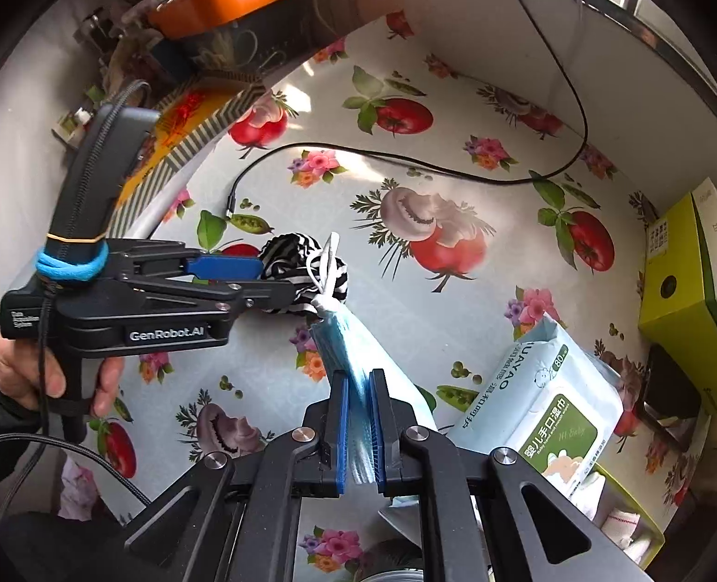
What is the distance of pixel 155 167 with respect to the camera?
0.27 m

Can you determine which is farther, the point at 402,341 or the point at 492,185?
the point at 492,185

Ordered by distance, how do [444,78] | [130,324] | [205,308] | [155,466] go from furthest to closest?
[444,78] → [155,466] → [205,308] → [130,324]

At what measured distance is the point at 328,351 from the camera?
0.12 meters

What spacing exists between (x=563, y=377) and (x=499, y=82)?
0.37 metres

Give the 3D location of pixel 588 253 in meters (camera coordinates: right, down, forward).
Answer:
(0.227, -0.040, 0.211)

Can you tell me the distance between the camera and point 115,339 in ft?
0.27

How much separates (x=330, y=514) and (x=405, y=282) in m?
0.20

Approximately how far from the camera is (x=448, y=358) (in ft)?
0.65

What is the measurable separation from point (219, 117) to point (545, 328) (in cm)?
43.1

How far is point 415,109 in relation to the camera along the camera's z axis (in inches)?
11.07

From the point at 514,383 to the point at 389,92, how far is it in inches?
13.31

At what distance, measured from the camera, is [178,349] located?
103mm

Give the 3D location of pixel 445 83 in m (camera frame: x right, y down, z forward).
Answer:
(0.116, -0.279, 0.292)

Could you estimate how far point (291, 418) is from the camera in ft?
0.65

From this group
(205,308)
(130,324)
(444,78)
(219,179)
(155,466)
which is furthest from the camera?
(444,78)

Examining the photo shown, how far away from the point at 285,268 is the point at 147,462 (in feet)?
0.83

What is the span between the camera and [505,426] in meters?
0.13

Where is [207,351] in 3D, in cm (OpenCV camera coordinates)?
(-13.3, 5.2, 22.0)

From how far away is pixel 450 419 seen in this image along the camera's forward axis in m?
0.18

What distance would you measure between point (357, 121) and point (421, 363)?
26.2cm

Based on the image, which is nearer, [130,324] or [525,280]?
[130,324]

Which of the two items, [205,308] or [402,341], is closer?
[205,308]
